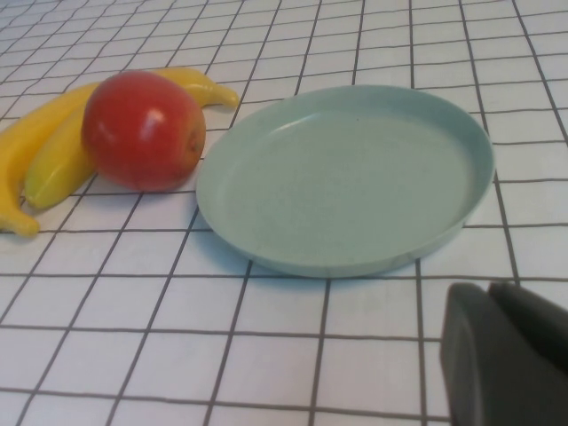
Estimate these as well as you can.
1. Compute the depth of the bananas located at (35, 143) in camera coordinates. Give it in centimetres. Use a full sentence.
The range from the camera to the bananas located at (35, 143) is 41 centimetres.
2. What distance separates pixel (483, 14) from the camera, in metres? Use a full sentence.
In camera coordinates, pixel (483, 14) has a depth of 0.52 metres.
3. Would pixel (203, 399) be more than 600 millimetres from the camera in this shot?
no
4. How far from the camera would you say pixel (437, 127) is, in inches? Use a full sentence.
Seen from the camera, pixel (437, 127) lies at a depth of 15 inches.
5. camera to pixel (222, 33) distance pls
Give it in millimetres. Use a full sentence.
The range from the camera to pixel (222, 33) is 613 millimetres.
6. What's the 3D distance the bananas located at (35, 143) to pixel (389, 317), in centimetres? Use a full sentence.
Pixel (389, 317) lies at a distance from the bananas located at (35, 143) of about 30 centimetres.
